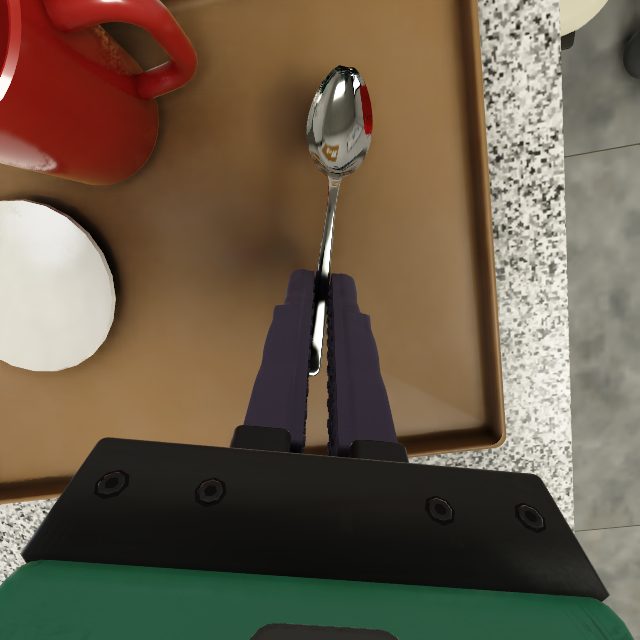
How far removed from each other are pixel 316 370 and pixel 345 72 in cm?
13.5

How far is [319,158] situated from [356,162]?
17 mm

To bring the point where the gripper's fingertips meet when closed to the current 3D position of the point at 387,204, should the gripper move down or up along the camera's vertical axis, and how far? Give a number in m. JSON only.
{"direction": "up", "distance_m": 0.051}

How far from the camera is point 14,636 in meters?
0.037

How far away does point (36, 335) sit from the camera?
22.0 cm

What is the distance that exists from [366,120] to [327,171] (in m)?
0.028

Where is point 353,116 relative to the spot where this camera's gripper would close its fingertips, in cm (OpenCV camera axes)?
(1.4, -7.5, -1.3)

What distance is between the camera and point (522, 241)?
204 mm

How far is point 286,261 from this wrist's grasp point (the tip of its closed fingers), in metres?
0.050

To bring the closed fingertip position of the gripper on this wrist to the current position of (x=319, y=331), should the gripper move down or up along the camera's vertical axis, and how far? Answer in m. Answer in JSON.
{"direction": "down", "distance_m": 0.022}

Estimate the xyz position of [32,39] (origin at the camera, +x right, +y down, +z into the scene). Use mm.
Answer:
(-94, -91, 112)

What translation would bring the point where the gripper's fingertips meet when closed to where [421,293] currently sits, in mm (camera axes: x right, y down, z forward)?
(61, 0, 41)

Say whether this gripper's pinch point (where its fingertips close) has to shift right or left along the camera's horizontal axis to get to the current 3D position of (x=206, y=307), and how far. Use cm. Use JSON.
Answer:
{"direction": "left", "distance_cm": 7.2}

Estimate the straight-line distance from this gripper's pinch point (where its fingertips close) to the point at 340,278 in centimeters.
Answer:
1.4

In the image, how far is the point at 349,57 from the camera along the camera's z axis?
18.6 cm

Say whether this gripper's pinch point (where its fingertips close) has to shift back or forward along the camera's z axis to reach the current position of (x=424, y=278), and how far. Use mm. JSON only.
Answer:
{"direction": "forward", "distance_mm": 39}

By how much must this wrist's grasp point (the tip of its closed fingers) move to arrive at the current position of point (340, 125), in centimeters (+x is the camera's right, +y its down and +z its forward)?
(0.9, -7.2, -1.1)

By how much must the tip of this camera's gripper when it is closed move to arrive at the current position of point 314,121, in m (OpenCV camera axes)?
(-0.003, -0.071, -0.016)

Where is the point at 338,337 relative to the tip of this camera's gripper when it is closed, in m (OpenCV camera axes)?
(0.006, 0.022, -0.052)

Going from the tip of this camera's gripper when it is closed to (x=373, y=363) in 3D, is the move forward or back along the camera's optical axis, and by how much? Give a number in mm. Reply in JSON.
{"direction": "back", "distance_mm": 63}
